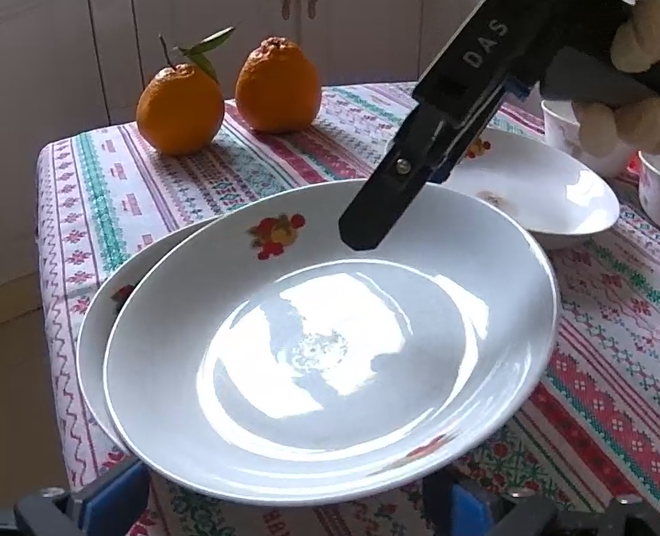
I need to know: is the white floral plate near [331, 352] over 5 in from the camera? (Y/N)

Y

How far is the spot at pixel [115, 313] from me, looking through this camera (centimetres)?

It's roughly 20.8 cm from the lens.

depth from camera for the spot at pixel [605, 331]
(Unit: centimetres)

Somewhere near 25.9 cm.

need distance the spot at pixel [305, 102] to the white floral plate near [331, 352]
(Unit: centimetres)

My estimate is 31.8 cm.

